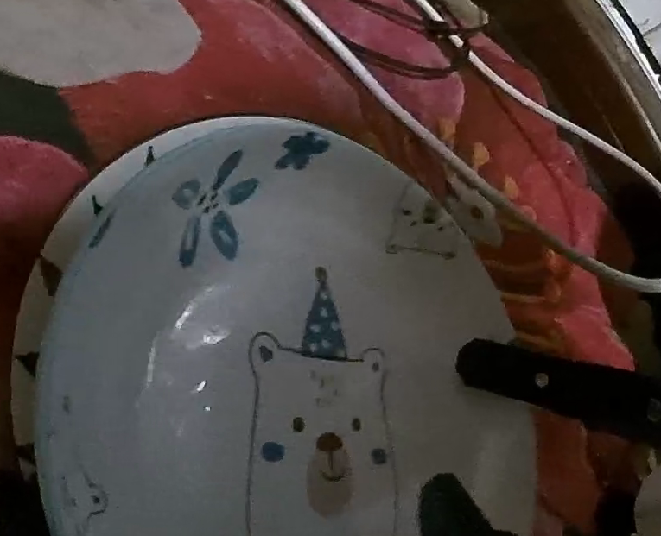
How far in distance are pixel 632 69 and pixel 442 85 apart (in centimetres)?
22.9

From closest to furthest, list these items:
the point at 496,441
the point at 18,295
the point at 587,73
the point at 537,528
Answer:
the point at 18,295 < the point at 496,441 < the point at 537,528 < the point at 587,73

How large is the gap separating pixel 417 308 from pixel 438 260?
0.02 metres

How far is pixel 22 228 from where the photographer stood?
150 millimetres

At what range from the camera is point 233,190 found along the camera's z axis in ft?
0.53

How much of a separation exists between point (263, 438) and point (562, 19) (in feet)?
1.52

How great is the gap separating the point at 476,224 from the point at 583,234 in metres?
0.15

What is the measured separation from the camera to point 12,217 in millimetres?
149

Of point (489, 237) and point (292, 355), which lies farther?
point (489, 237)

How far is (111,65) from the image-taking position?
7.58 inches

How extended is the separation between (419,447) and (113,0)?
228 millimetres

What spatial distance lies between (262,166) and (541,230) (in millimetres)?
156

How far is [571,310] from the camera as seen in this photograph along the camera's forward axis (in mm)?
337

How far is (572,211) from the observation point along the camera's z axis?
39.5cm

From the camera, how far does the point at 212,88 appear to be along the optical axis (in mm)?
218

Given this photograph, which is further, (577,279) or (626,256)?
(626,256)

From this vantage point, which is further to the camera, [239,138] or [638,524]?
[638,524]

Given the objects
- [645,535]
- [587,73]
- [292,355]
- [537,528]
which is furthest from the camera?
[587,73]

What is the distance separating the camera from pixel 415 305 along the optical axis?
0.20 m

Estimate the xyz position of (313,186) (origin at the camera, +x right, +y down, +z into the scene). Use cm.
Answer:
(-0.5, -2.7, 17.8)

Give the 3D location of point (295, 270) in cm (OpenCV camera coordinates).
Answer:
(-1.2, 0.1, 17.9)

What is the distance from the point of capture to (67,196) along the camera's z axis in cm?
16.3

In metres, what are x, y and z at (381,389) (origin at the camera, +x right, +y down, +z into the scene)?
(0.018, 0.042, 0.183)
